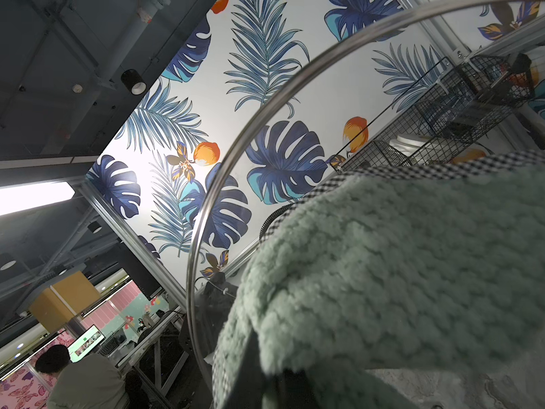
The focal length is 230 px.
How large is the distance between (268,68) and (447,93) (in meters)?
0.455

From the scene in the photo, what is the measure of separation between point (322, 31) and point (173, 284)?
2.799ft

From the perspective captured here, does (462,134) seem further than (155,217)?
No

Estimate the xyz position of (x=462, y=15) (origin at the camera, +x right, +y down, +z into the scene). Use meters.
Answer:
(0.402, -0.371, 0.475)

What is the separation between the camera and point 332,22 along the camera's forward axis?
58.5 centimetres

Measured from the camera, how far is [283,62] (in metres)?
0.621

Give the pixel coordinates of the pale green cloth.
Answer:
[416,265]

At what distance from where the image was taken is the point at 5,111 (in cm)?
231.0

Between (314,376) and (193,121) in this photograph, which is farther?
(193,121)

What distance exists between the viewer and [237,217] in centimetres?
74.1

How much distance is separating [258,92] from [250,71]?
0.056m

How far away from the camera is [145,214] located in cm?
76.9

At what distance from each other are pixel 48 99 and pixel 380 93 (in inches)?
136.72

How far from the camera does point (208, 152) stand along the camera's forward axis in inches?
27.60

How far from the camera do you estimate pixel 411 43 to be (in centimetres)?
56.6

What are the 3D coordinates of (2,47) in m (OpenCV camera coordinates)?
(-2.344, -1.270, 1.953)

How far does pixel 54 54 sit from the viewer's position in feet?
7.372
